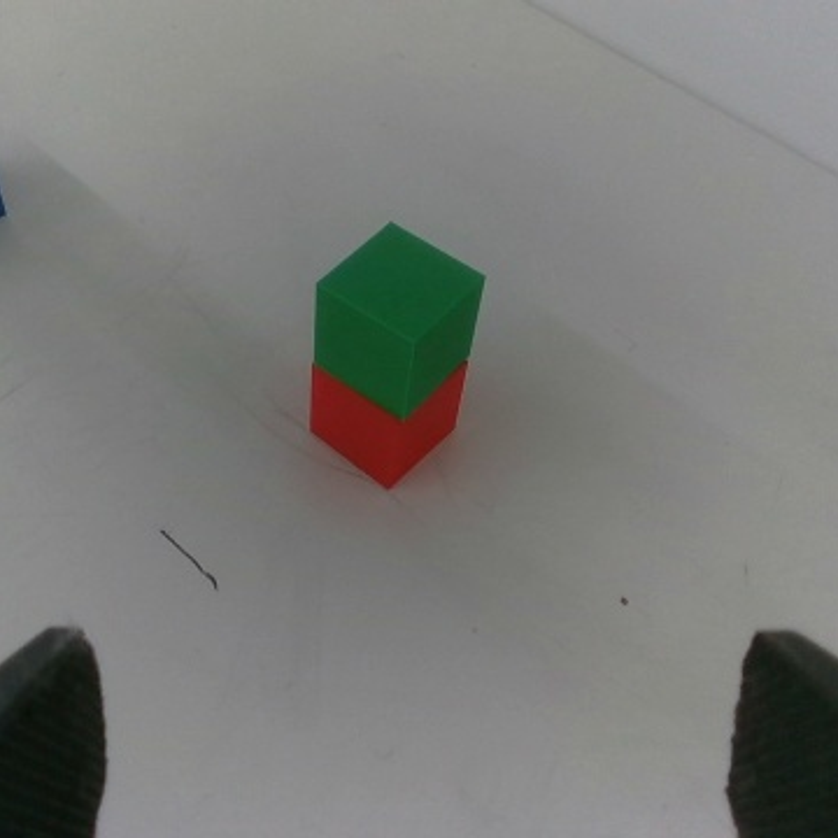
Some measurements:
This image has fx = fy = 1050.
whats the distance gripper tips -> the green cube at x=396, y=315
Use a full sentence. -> The straight-line distance between the gripper tips and the green cube at x=396, y=315 is 29.9 centimetres.
